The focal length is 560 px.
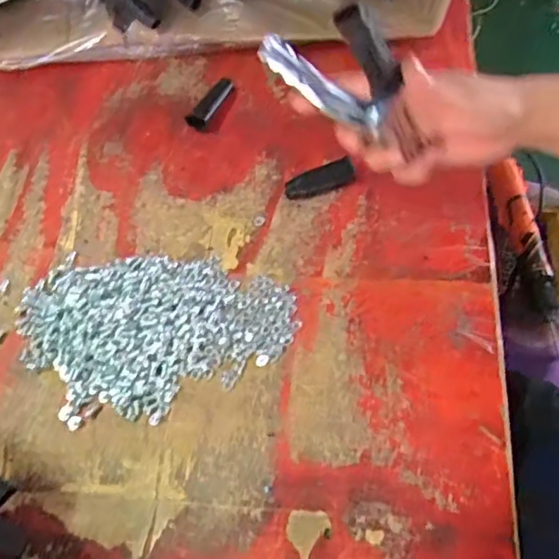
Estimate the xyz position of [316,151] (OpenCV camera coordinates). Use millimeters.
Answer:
(35, -121, 517)

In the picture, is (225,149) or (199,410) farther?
(225,149)

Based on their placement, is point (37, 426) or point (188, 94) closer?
point (37, 426)

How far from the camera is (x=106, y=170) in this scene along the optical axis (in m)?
0.505

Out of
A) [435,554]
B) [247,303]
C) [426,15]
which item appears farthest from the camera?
[426,15]

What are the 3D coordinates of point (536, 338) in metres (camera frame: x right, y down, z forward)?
(0.354, 0.079, 0.777)

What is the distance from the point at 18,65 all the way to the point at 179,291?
0.290 m

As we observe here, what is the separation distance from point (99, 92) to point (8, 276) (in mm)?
205

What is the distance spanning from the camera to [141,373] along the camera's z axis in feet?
1.383

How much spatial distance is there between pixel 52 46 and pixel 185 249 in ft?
0.840

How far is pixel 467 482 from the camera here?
406 mm

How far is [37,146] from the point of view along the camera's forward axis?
0.514 meters

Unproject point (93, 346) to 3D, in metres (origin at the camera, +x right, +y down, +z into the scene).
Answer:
(-0.139, 0.049, 0.428)

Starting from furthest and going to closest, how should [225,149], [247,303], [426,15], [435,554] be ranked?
[426,15], [225,149], [247,303], [435,554]

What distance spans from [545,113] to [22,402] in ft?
1.361

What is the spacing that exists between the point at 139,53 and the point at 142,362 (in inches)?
12.41

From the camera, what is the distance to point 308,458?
411mm

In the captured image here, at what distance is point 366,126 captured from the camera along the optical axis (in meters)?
0.375

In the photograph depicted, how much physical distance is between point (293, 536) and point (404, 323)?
6.86 inches

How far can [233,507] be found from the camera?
1.306 feet

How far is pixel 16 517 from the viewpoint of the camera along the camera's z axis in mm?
394

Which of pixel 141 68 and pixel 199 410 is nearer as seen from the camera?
pixel 199 410

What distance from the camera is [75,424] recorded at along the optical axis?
415 mm
